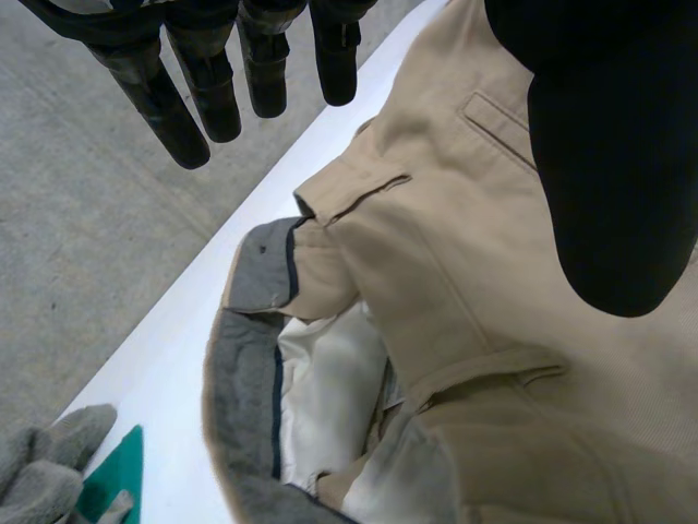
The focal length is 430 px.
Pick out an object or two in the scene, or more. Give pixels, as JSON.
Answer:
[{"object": "trousers", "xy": [436, 252]}]

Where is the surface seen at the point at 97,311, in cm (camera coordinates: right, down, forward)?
(-35.4, 6.5, 59.6)

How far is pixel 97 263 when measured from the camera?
0.591 metres

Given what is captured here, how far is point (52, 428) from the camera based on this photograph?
1.359 feet

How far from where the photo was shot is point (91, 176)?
0.576m

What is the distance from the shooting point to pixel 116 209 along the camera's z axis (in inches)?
23.58

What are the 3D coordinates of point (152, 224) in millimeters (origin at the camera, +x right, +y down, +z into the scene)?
(-292, -61, 630)

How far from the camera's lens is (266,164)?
732 millimetres

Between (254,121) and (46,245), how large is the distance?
357mm

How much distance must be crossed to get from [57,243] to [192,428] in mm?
376

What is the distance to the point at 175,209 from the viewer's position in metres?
0.647

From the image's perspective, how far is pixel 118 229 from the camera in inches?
23.75

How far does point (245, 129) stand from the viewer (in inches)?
27.77

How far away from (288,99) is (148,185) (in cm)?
28.3

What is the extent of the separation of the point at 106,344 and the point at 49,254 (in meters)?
0.143
